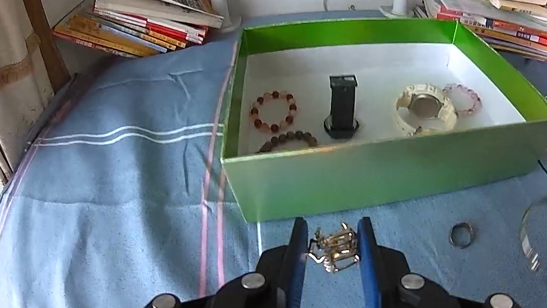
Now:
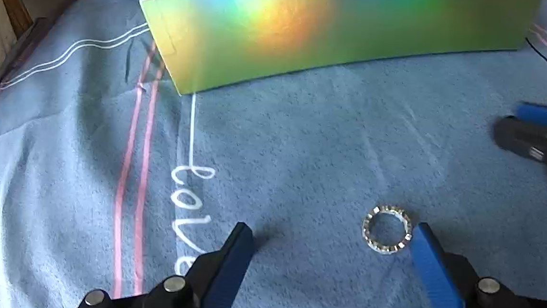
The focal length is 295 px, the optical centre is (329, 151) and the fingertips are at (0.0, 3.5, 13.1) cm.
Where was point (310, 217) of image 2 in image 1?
out of view
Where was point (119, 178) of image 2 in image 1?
[199, 292]
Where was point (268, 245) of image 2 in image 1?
out of view
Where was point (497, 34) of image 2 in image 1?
[510, 165]
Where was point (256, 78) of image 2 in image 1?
[312, 215]
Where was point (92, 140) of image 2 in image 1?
[164, 251]
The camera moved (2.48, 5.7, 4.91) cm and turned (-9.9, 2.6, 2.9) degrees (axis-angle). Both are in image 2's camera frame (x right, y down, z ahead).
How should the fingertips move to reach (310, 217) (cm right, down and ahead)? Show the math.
In image 1: out of view, so can't triangulate
Estimated depth: about 13.2 cm
Right of the camera = (x - centre x) * depth / focal length = (310 - 329) * 13.2 / 295 = -0.9 cm
Down from the camera = (y - centre y) * depth / focal length = (217 - 151) * 13.2 / 295 = 3.0 cm
From the fingertips = (right, down, depth) - fingertips = (-0.9, 3.0, 13.2) - (0.0, 3.5, 13.1) = (-0.9, -0.5, 0.1) cm
If I closed now, would that point be between the fingertips? yes
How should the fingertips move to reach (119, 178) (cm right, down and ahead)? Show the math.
In image 1: (199, 292)
Lens distortion: too large to triangulate
Estimated depth: about 13.9 cm
Right of the camera: about -12.3 cm
Down from the camera: about 1.6 cm
From the fingertips = (right, down, depth) - fingertips = (-12.3, 1.6, 13.9) - (0.0, 3.5, 13.1) = (-12.3, -1.9, 0.8) cm
If I closed now, would that point be between the fingertips? no
